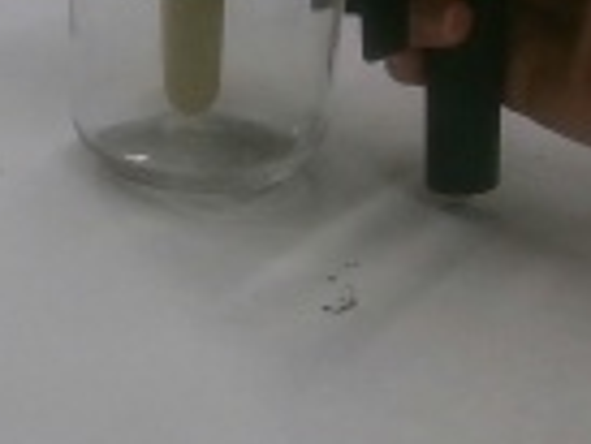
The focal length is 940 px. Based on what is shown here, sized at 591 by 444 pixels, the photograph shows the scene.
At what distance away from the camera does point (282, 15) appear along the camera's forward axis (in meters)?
0.270

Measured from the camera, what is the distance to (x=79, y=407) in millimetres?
207

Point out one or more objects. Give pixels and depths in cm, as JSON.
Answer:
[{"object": "jar", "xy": [204, 96], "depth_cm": 27.5}]

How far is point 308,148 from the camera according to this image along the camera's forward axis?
30.5 centimetres

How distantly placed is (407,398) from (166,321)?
0.207 ft

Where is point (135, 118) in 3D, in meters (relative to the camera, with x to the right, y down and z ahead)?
(-0.049, -0.031, 0.281)

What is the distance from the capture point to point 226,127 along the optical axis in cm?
28.1

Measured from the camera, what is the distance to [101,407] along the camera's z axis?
0.209 metres

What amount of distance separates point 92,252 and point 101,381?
5.8cm

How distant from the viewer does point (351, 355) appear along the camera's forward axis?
24.9 cm

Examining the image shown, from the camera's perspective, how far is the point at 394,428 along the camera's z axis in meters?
0.227

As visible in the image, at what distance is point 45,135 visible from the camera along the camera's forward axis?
0.322m

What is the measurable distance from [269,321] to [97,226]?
63 millimetres

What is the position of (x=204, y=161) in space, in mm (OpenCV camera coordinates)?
(-29, -18, 286)

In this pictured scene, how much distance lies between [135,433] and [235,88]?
0.371 feet
